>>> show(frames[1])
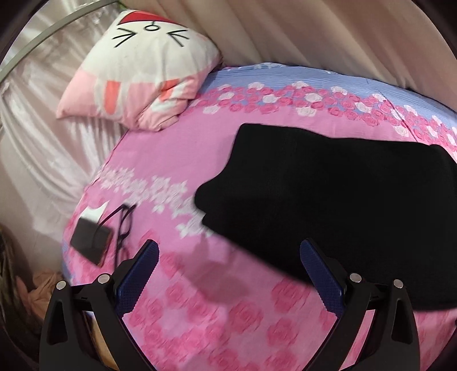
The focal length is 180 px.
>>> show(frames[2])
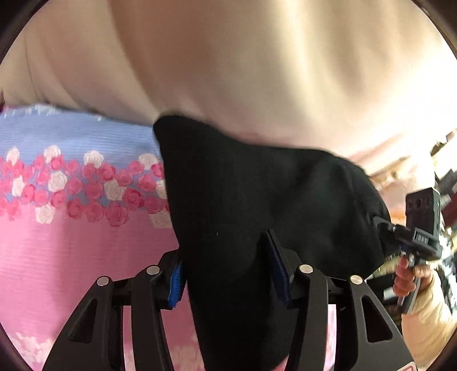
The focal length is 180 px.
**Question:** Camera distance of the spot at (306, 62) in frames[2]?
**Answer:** 180 millimeters.

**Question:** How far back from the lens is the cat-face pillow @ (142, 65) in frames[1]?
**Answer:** 277 millimeters.

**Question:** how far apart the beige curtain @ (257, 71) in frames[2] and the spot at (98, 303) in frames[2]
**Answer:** 292 millimeters.

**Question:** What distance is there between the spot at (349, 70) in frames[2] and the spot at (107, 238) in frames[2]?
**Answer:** 448 millimeters.

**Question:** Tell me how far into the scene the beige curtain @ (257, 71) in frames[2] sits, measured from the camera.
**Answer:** 213 millimeters.

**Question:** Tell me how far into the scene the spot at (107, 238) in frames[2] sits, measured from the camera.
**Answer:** 193 millimeters.

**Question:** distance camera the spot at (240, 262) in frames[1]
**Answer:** 179 millimeters.

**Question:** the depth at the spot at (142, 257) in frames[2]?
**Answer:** 209 millimeters.

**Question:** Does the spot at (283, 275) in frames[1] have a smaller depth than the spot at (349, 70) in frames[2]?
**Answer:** Yes.

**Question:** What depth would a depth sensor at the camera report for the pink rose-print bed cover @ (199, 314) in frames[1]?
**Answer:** 158 millimeters.

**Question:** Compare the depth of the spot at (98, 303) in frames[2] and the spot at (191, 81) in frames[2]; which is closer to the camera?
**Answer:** The spot at (98, 303) in frames[2].

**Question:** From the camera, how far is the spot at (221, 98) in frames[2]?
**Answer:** 275 millimeters.

